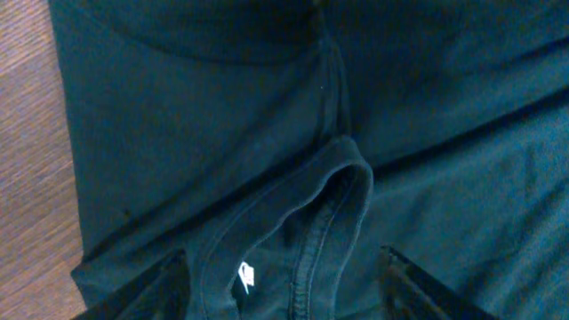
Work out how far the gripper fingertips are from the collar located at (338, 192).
It's 5.6 centimetres.
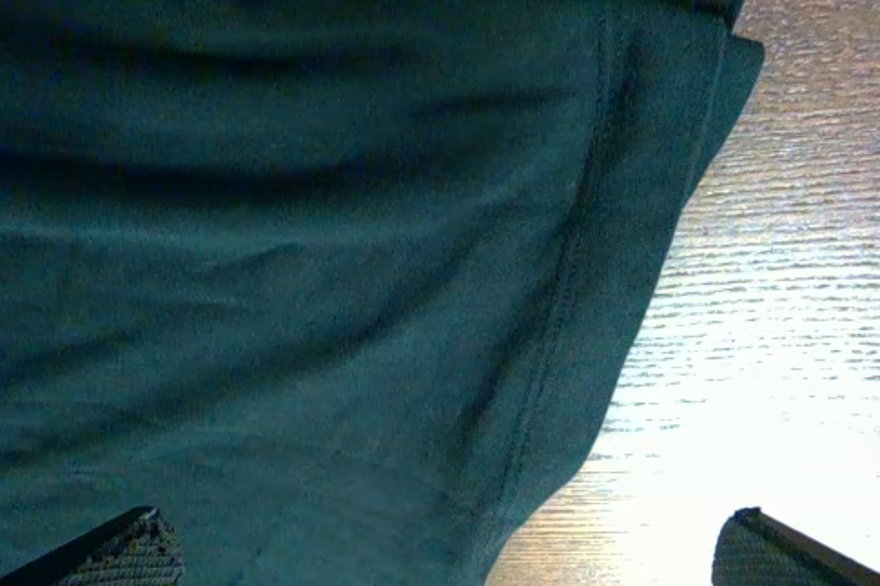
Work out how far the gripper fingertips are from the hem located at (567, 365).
It's 8.3 centimetres.
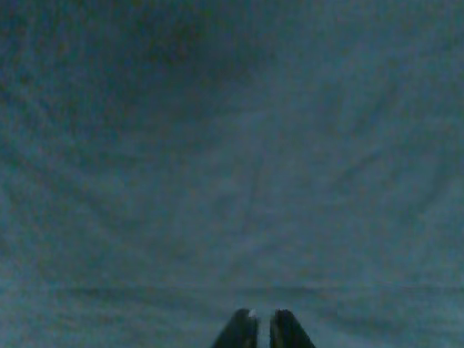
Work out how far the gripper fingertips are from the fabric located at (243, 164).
It's 11.1 centimetres.
